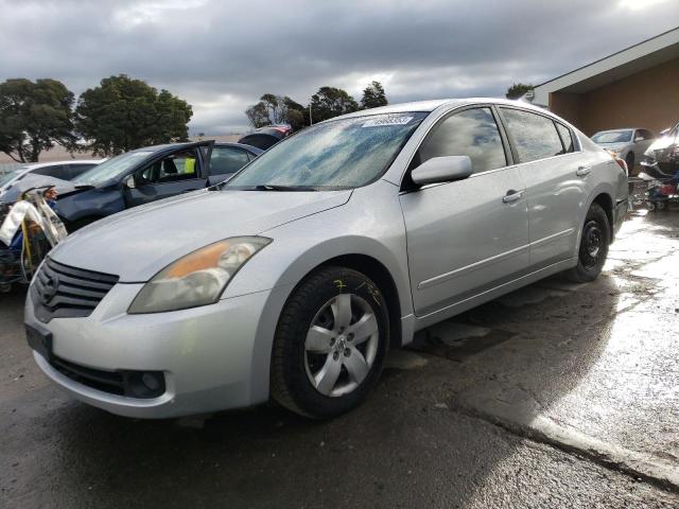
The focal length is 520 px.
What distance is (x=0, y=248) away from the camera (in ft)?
17.1

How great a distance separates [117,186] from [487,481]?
17.6 ft

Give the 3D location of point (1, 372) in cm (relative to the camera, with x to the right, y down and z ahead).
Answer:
(-233, 82, 361)

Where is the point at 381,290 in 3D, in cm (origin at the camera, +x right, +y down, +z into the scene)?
(23, 19, 281)

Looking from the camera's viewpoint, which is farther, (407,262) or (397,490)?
(407,262)

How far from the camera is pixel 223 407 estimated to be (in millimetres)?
2232

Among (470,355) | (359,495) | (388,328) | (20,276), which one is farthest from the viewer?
(20,276)

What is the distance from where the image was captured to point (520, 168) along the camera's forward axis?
3604mm

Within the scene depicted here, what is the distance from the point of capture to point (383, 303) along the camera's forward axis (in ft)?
8.85

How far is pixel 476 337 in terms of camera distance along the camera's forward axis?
3.57 m

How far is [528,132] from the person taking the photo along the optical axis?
3908 millimetres

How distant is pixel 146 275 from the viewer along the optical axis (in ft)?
7.19

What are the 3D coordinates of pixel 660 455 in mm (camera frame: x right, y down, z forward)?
(1317, 825, 2143)

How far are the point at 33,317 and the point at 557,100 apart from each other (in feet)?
75.0

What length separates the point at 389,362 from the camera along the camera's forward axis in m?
3.29

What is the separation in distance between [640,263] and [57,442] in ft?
17.4

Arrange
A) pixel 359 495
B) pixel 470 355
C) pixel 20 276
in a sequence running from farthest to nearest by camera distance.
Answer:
pixel 20 276
pixel 470 355
pixel 359 495

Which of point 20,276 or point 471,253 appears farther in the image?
point 20,276

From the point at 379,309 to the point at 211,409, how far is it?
954 mm

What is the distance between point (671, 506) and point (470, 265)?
62.5 inches

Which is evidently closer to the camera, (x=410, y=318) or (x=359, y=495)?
(x=359, y=495)

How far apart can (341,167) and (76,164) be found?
9.41m

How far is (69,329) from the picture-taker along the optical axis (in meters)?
2.25
